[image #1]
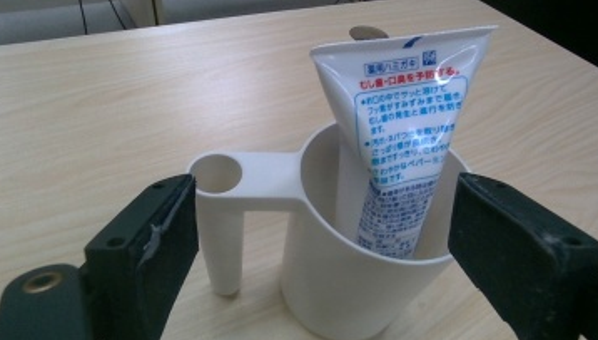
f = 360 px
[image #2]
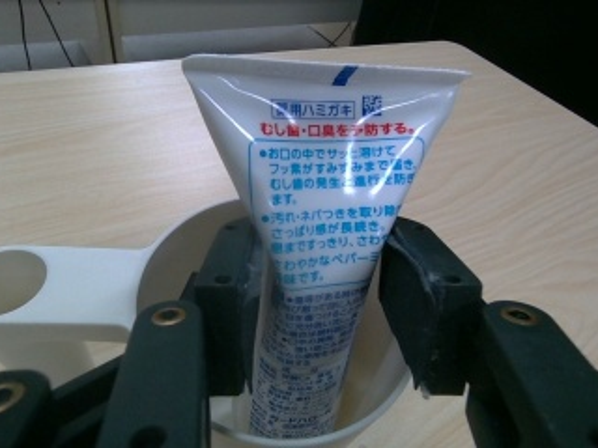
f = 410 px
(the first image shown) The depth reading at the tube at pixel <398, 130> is 0.121 m.
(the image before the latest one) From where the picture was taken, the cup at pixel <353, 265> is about 0.129 m away.
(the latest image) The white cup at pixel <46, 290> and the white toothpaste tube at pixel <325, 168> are 0.072 m apart.
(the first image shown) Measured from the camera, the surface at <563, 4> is 0.937 m away.
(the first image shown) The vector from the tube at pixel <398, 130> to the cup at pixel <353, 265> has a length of 0.050 m.
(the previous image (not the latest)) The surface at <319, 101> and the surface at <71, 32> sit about 1.250 m from each other.
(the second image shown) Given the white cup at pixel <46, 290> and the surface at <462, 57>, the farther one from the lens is the surface at <462, 57>.
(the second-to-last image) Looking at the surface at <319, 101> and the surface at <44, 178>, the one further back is the surface at <319, 101>.
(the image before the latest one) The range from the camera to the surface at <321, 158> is 0.164 m.
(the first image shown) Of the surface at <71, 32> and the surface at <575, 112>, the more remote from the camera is the surface at <71, 32>.
